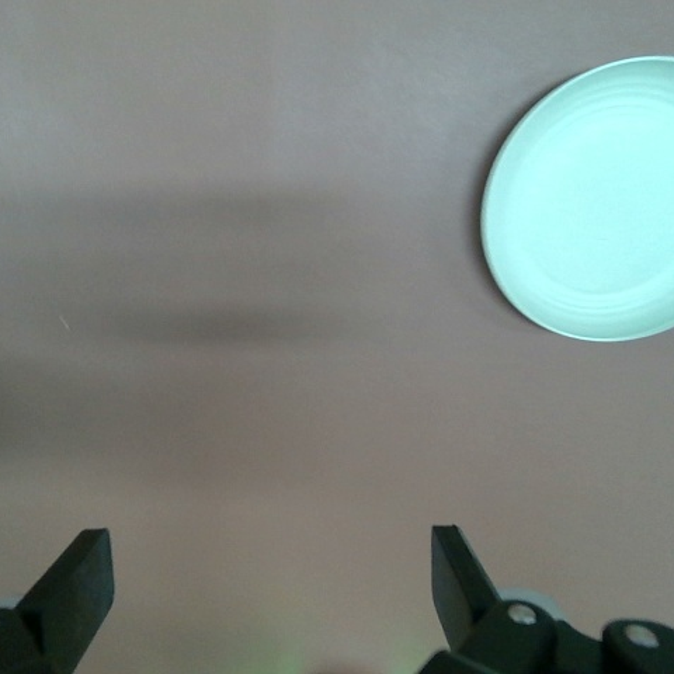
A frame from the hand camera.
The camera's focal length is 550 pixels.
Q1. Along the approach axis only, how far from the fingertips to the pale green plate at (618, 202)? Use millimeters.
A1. 307 millimeters

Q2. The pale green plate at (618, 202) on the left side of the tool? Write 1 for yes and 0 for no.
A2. 0

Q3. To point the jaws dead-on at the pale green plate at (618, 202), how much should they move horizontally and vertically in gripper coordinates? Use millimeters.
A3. right: 276 millimeters, then up: 140 millimeters

